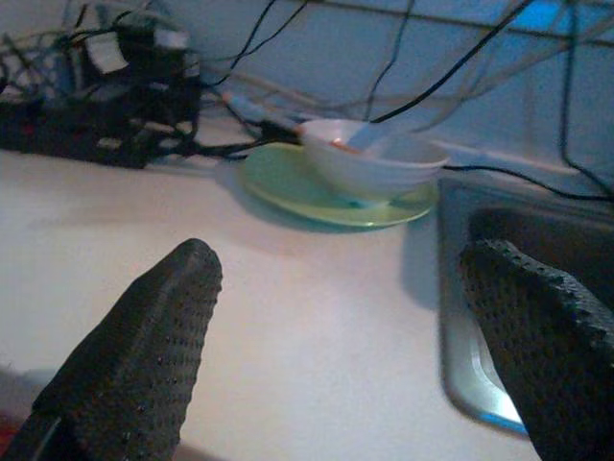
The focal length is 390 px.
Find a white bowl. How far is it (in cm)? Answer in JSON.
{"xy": [369, 187], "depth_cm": 37.7}
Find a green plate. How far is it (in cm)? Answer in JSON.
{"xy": [265, 172], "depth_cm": 43.8}
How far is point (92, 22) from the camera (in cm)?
61.3
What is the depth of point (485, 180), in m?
0.563
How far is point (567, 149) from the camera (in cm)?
53.3
